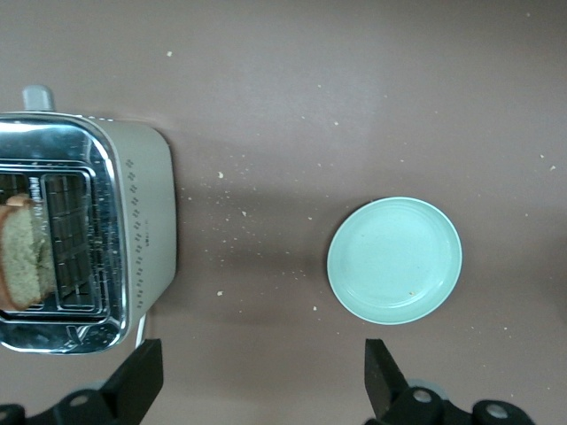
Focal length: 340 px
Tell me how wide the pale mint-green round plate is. 20.1 cm or so.
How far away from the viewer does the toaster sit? Maybe 31.7 cm.
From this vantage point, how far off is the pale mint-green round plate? The depth is 52.5 cm.
